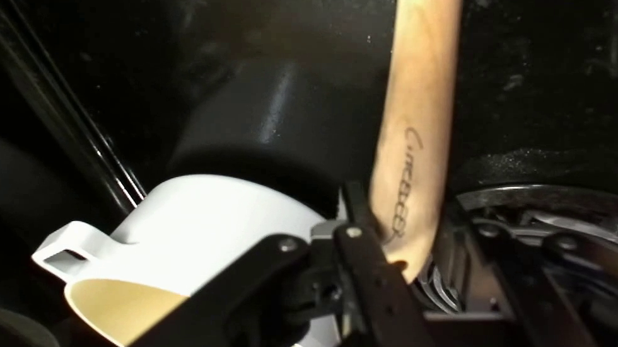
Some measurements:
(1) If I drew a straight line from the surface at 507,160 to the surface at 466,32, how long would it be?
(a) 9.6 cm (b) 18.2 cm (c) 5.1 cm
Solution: (a)
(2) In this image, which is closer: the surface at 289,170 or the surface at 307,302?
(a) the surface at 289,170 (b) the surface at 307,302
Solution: (b)
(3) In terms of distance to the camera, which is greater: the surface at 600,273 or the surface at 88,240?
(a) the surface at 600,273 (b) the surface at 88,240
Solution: (b)
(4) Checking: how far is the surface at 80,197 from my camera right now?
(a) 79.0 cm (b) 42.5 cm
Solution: (b)
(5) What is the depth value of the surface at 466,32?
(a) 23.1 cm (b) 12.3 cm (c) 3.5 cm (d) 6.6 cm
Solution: (a)
